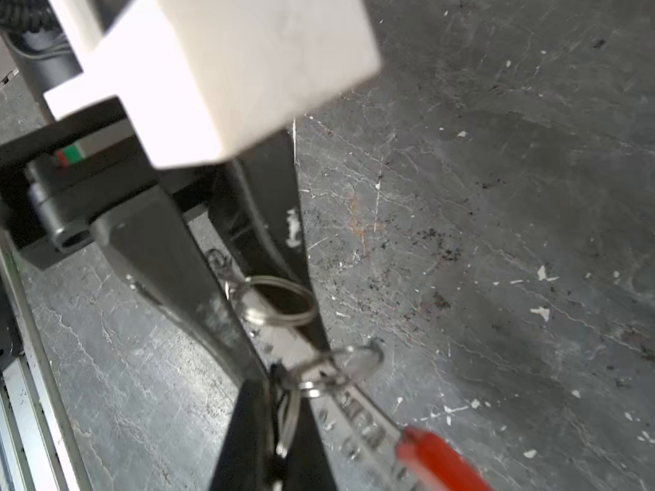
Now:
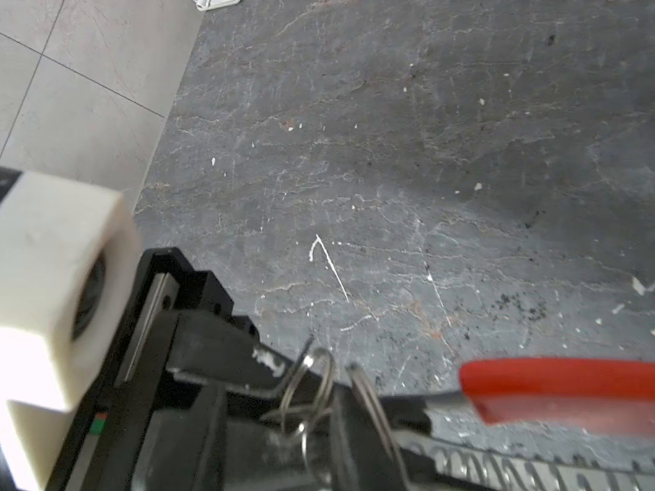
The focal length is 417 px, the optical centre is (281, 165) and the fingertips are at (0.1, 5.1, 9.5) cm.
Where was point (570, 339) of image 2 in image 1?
[465, 285]
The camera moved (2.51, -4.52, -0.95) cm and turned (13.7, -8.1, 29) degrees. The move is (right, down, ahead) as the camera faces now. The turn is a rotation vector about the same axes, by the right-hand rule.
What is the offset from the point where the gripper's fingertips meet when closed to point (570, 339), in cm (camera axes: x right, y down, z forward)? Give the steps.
Match in image 1: (465, 285)
Lens distortion: small
Corrected for the turn = (465, 285) rotated by (-13.7, 8.1, -29) degrees = (626, 271)
Shift in y = 271 - 339 = -68 px
Pixels from centre = 271 - 165 = 106 px
Depth = (focal length * move down - pixels from centre * move ahead) / shift = (417 * (-4.52) - 106 * (-0.95)) / (-68) = (-1884.84 - (-100.7)) / (-68) = -1784.14 / (-68) = 26.2 cm
Right of the camera: about 18.3 cm
Down from the camera: about 10.2 cm
From the fingertips = (right, down, depth) - fingertips = (18.3, 10.2, 26.2) - (0.1, 5.1, 9.5) = (18.2, 5.1, 16.7) cm
Between the fingers? no
